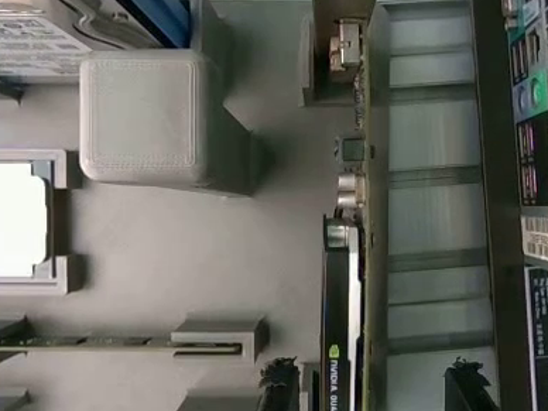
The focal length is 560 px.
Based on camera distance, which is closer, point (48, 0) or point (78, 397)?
point (48, 0)

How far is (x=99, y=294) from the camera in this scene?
269 mm

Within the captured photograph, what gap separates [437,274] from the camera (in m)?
0.258

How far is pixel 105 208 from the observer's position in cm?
26.8

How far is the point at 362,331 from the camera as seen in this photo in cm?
18.3

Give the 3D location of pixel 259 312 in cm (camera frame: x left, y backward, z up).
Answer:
(0.6, -26.2, -5.0)

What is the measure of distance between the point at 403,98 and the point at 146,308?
156mm

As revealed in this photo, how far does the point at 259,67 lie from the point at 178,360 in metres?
0.136

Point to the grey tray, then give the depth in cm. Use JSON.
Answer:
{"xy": [174, 237], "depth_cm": 26.5}

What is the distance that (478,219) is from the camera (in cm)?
25.5

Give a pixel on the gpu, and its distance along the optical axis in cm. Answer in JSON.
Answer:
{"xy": [348, 294], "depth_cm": 18.2}

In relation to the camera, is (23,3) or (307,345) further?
(307,345)

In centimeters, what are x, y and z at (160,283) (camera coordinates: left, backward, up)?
(5.2, -26.6, -3.6)

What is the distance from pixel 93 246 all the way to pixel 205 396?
0.087m

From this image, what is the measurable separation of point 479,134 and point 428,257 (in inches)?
2.44

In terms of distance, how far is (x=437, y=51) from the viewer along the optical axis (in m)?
0.257

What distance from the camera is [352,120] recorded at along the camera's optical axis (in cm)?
25.7

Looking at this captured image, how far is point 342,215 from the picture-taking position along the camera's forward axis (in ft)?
0.634

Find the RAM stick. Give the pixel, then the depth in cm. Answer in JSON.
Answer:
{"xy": [74, 343], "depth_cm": 25.2}
